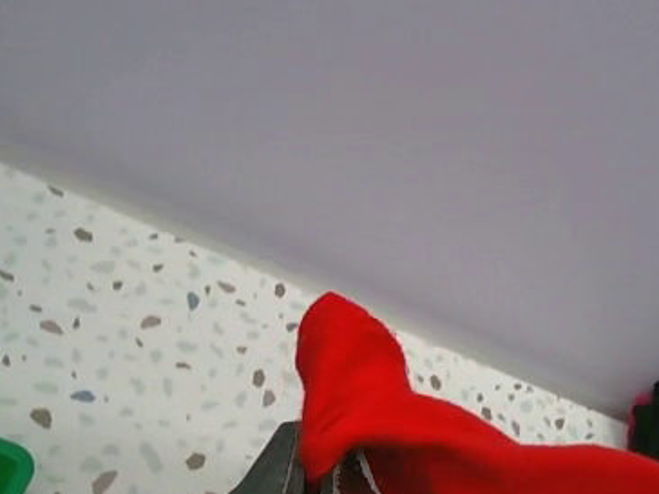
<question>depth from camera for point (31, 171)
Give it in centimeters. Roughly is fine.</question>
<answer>~73 centimeters</answer>
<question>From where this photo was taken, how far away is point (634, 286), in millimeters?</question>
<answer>~767 millimeters</answer>
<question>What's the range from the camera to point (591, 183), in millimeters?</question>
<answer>~685 millimeters</answer>
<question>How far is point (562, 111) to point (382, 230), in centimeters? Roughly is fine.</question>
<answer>~22 centimeters</answer>
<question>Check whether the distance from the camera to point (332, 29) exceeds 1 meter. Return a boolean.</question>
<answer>false</answer>
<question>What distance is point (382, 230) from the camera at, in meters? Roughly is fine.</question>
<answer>~0.76 meters</answer>
